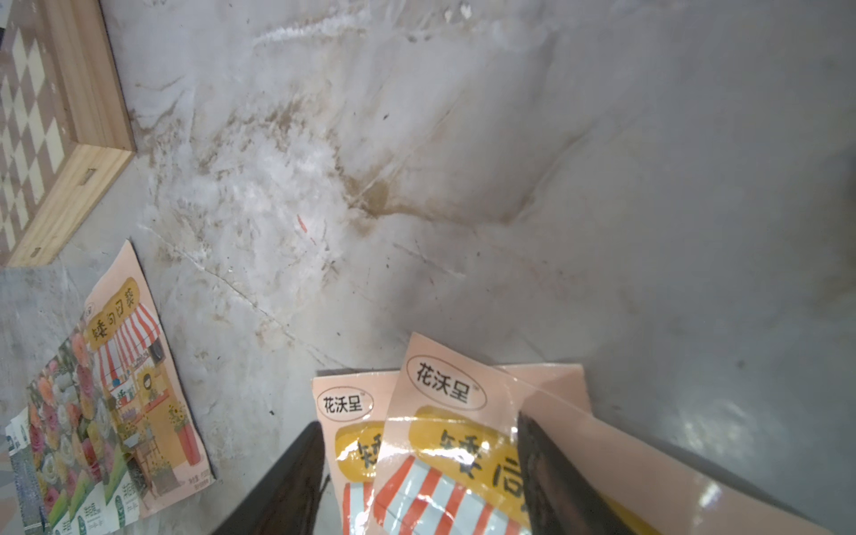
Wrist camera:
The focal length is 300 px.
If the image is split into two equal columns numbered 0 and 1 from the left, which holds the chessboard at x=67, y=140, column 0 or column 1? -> Column 0.
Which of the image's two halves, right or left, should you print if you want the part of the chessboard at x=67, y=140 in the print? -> Left.
